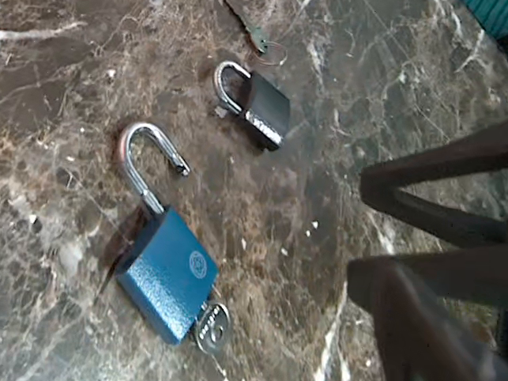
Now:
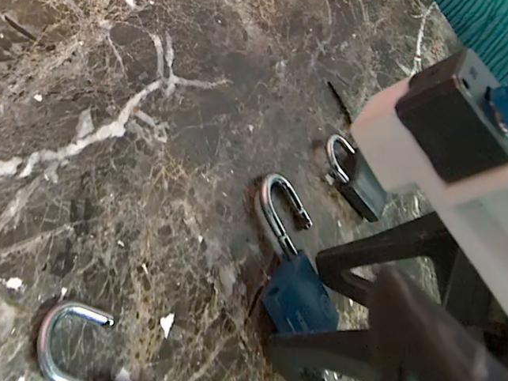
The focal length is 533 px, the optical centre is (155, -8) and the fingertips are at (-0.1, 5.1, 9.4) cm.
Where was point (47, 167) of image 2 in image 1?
out of view
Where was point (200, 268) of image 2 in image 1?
[31, 253]
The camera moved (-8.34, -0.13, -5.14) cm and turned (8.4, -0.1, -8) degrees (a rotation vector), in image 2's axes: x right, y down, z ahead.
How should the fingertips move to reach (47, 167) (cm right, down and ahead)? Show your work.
In image 1: out of view, so can't triangulate
Depth by eye ≈ 21.9 cm
Right of the camera ≈ -4.4 cm
Down from the camera ≈ 6.8 cm
From the fingertips = (right, down, depth) - fingertips = (-4.4, 6.8, 21.9) - (-0.1, 5.1, 9.4) = (-4.3, 1.7, 12.5) cm
Between the fingers? no
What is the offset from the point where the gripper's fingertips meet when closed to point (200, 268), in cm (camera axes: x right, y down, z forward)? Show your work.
In image 1: (31, 253)
Lens distortion: small
Without the rotation = (31, 253) rotated by (-8.4, 0.1, 8) degrees = (-23, 335)
Parallax in x = -23 - 200 = -223 px
Pixels from centre = -23 - 155 = -178 px
Depth = (focal length * move right - pixels from centre * move ahead) / parallax = (533 * (-8.34) - (-178) * (-5.14)) / (-223) = (-4445.22 - 914.92) / (-223) = -5360.14 / (-223) = 24.0 cm
Right of the camera ≈ 2.0 cm
Down from the camera ≈ 11.7 cm
From the fingertips = (right, down, depth) - fingertips = (2.0, 11.7, 24.0) - (-0.1, 5.1, 9.4) = (2.1, 6.6, 14.6) cm
Between the fingers? no
